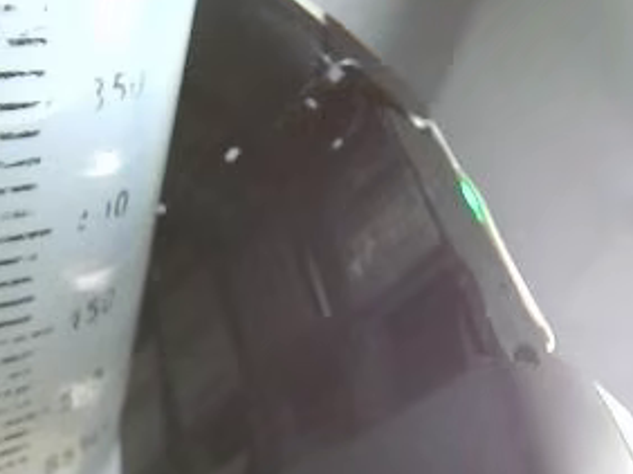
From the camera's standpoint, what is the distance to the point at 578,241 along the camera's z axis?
33.9 cm

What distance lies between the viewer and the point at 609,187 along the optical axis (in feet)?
1.082

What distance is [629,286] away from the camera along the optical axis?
33.3 centimetres

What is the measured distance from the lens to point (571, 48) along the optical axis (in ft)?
1.078
